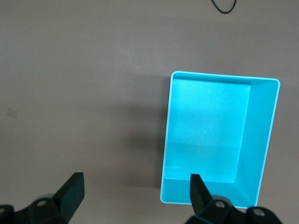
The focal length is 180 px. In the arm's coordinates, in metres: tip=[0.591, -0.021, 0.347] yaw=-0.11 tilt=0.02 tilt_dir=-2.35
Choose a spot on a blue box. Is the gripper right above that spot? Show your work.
Blue box: pixel (263, 135)
Where the gripper would land: (147, 117)
Error right in the image ≈ 0.280 m
Error up in the image ≈ -0.037 m
Image right, in the arm's axes = (cos(yaw), sin(yaw)) = (cos(-0.11), sin(-0.11)) = (0.994, -0.110)
Image up, in the arm's axes = (-sin(yaw), cos(yaw)) = (0.110, 0.994)
Move = error right × image right + error up × image up = 0.280 × (0.994, -0.110) + (-0.037) × (0.110, 0.994) = (0.274, -0.068) m
Goal = tip + move = (0.591, -0.021) + (0.274, -0.068) = (0.865, -0.089) m
Distance to move = √(0.274² + (-0.068)²) = 0.282 m
Lined up (within 0.02 m)? 0.282 ≥ 0.02, so no
